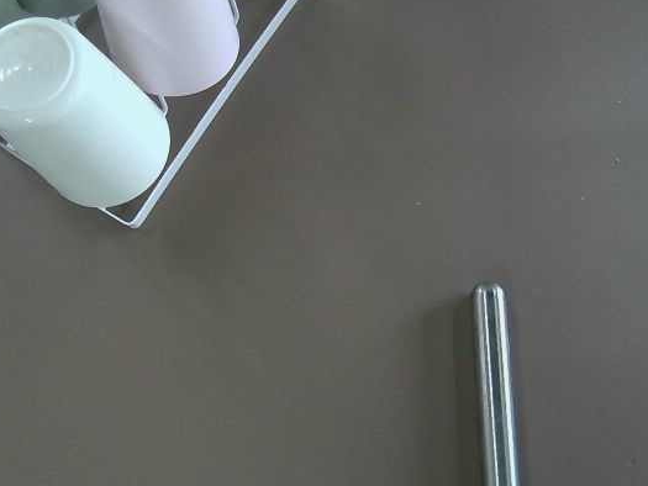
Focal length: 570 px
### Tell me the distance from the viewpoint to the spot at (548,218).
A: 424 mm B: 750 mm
A

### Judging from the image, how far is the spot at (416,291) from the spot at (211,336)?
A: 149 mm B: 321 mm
A

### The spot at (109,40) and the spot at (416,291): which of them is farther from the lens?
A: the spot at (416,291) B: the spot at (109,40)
A

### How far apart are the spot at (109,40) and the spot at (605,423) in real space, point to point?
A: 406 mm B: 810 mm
A

